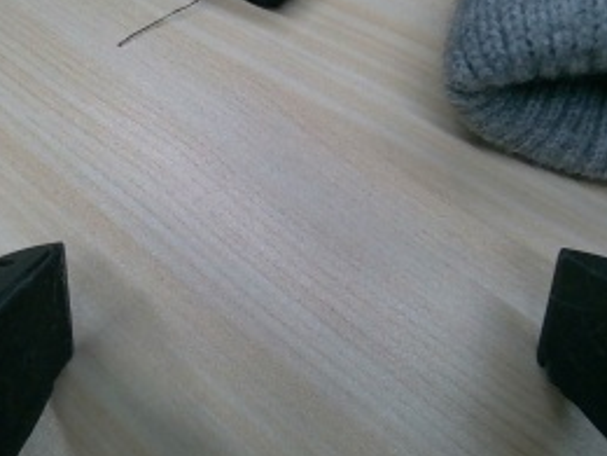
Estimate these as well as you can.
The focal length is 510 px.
Query: what is distance of the spot at (x=40, y=295) to the camera
Result: 68 mm
Query: The spot at (x=274, y=405) — depth?
Result: 94 mm
Query: the camera and the spot at (x=556, y=148) less than 190 mm apart? Reply YES or NO.
Result: YES
Query: How far does the spot at (x=115, y=36) lie from the point of view of this shot?
Result: 134 mm
Query: Work out how far the spot at (x=141, y=389) is from the spot at (x=556, y=148).
Result: 101 mm
Query: I'd like to know the distance between the spot at (x=274, y=405) and the spot at (x=115, y=36).
Result: 105 mm
Query: how far the spot at (x=545, y=358) from the spot at (x=302, y=440)
Result: 47 mm
Query: Is it more than 67 mm from the camera to the spot at (x=302, y=440)? Reply YES or NO.
Result: YES
